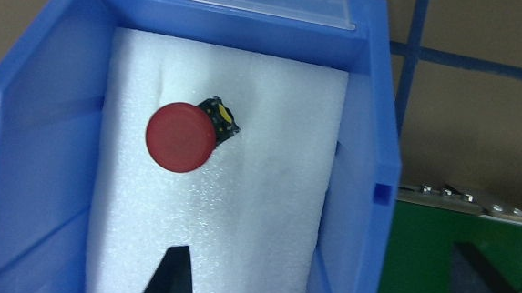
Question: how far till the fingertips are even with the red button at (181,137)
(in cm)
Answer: approximately 7.1 centimeters

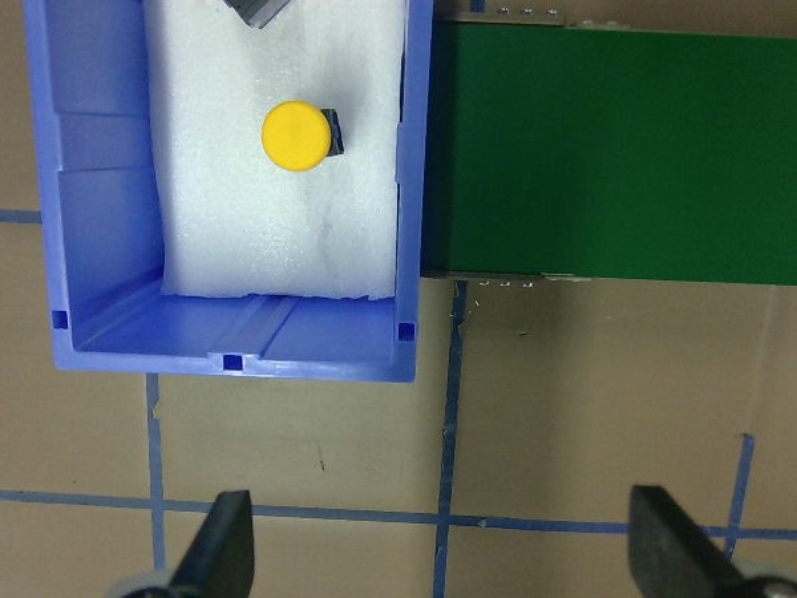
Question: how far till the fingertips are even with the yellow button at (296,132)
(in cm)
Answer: approximately 19.3 centimeters

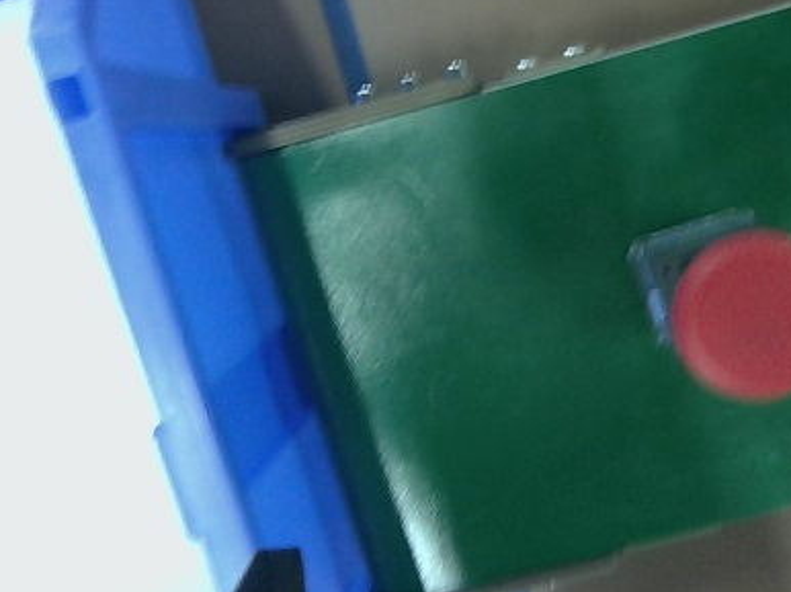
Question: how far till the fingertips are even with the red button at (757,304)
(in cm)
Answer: approximately 8.1 centimeters

